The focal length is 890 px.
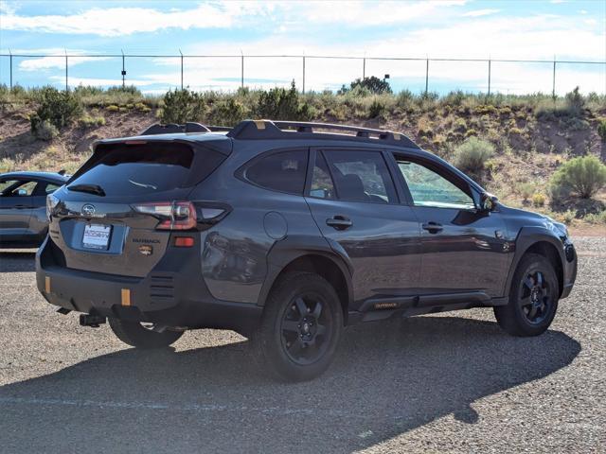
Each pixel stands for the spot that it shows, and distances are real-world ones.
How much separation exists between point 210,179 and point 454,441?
7.89 ft

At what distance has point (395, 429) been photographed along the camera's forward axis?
547 centimetres

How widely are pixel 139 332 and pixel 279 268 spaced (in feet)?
6.20

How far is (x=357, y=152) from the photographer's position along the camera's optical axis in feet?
24.1

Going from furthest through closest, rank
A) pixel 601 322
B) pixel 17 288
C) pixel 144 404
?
pixel 17 288
pixel 601 322
pixel 144 404

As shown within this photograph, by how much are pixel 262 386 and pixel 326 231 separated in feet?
4.07

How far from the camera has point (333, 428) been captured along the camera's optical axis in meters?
5.46

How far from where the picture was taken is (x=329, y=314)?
6.75 m

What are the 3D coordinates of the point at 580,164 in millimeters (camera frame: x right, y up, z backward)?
(9522, 2158, -30422)

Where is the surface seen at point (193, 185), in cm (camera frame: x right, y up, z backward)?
(-75, 28, -610)

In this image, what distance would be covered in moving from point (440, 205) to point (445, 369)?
1507 mm

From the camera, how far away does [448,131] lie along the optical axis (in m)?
42.7

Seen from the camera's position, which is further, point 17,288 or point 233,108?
point 233,108

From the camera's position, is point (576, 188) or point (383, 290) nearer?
point (383, 290)

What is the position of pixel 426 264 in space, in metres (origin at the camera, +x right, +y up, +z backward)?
(1.04, -0.31, -7.45)

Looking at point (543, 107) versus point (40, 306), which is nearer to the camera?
point (40, 306)

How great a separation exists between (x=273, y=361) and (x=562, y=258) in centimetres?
379

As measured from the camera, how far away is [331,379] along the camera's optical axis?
6746 millimetres

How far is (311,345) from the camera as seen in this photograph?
668 cm

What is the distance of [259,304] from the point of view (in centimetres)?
623

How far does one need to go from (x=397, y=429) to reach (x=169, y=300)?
173 cm

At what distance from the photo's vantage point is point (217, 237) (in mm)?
6016

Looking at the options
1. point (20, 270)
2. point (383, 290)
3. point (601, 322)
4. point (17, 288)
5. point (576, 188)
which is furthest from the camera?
point (576, 188)
